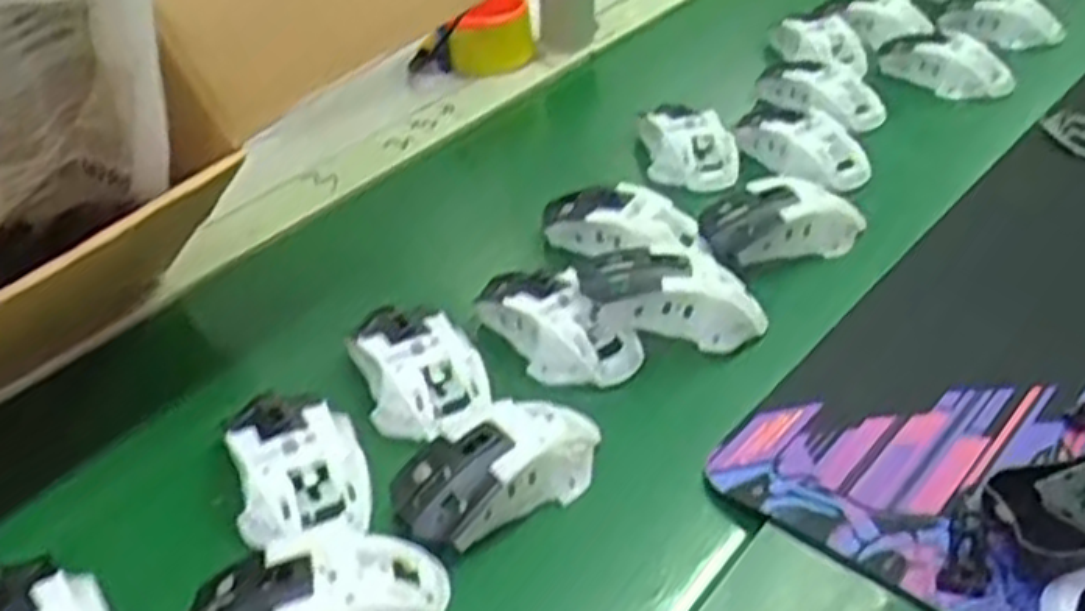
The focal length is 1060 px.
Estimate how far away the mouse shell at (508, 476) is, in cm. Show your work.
Opposite edges: (396, 518), (597, 425)
Real size ≈ 11.2 cm
Apparent size = sqrt((597 - 396)^2 + (518 - 425)^2) = 221 px
Distance from the camera = focal length * real size / apparent size = 1060 * 11.2 / 221 = 53.7 cm
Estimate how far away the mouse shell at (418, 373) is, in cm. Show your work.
Opposite edges: (355, 365), (485, 365)
Real size ≈ 7.4 cm
Apparent size = 485 - 355 = 130 px
Distance from the camera = focal length * real size / apparent size = 1060 * 7.4 / 130 = 60.3 cm
